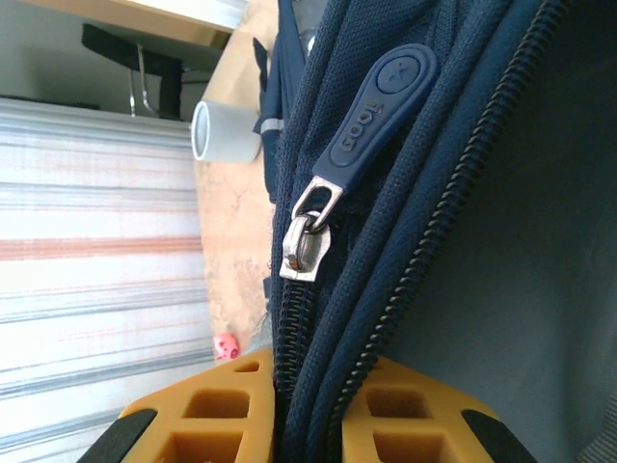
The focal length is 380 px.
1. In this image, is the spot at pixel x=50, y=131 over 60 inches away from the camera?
No
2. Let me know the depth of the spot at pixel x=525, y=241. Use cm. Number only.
15.8
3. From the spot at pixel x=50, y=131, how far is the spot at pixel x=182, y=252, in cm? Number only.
32.6
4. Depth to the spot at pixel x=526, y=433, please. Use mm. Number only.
164
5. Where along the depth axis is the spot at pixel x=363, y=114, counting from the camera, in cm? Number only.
7.2
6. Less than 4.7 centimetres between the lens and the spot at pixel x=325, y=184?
No
